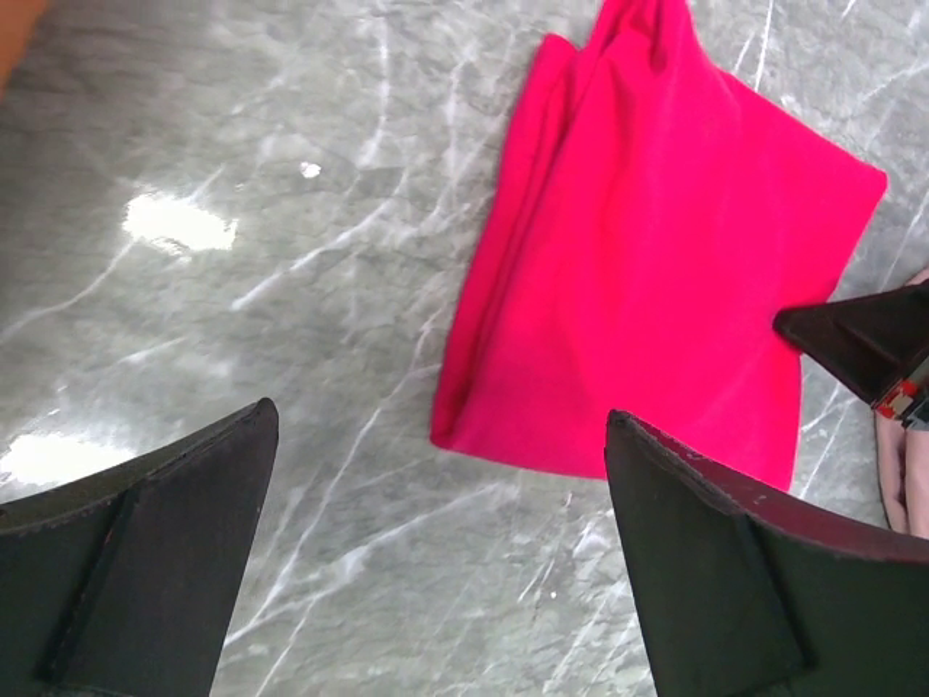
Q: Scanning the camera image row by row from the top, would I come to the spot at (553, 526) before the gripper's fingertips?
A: No.
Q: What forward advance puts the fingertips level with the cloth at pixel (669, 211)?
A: The cloth at pixel (669, 211) is 17 cm ahead.
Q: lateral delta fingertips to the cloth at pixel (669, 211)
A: For the cloth at pixel (669, 211): 11 cm to the right.
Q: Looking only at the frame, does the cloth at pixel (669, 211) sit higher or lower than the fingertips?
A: In the frame, the cloth at pixel (669, 211) appears higher than the fingertips.
